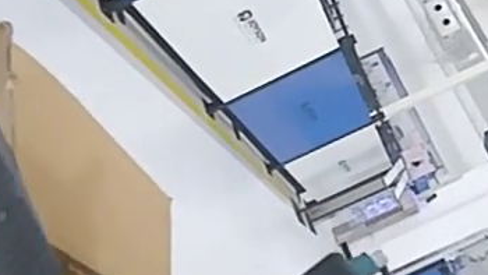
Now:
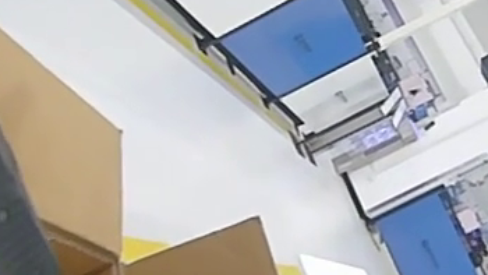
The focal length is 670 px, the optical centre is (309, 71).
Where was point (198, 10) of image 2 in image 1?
[208, 75]
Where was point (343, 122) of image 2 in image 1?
[345, 191]
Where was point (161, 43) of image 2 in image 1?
[171, 107]
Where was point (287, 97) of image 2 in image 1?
[291, 164]
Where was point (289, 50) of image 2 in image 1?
[295, 118]
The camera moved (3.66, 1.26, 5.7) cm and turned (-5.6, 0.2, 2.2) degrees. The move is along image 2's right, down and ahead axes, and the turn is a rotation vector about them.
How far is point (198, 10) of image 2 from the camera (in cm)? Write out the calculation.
Same point in image 1: (208, 75)
Lens distortion: small
With the camera's turn undone = (208, 75) rotated by (5.6, -0.2, -2.2) degrees = (204, 13)
Shift in x = 204 − 198 = 6 px, too small to triangulate
Depth ≈ 414.7 cm
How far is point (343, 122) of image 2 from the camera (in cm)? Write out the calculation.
Same point in image 1: (345, 191)
Lens distortion: small
With the camera's turn undone = (345, 191) rotated by (5.6, -0.2, -2.2) degrees = (345, 123)
Shift in x = 345 − 343 = 2 px, too small to triangulate
Depth ≈ 615.5 cm
